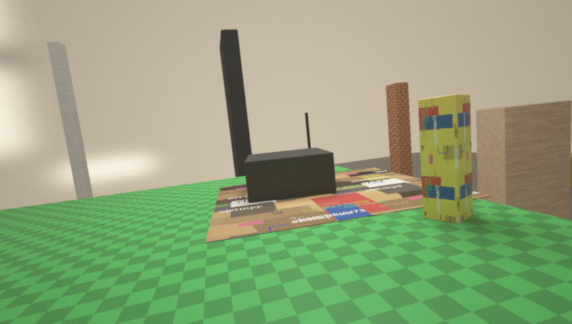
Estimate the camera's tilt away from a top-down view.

83°

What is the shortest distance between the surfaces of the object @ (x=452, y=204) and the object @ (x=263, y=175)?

18.2 cm

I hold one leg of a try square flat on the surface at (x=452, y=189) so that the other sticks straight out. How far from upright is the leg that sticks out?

90°

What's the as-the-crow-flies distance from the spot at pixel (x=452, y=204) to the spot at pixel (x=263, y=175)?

30.1 cm

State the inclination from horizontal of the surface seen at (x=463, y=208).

90°

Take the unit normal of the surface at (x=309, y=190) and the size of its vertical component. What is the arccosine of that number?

90°

